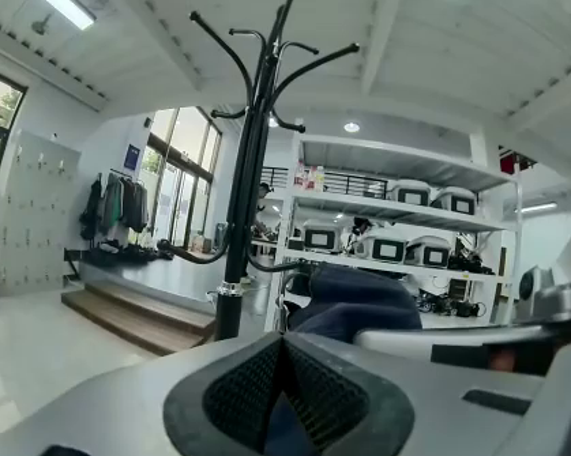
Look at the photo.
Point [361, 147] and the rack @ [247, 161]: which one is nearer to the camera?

rack @ [247, 161]

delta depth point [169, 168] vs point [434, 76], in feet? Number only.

9.7

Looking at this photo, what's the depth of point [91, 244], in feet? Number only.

8.1

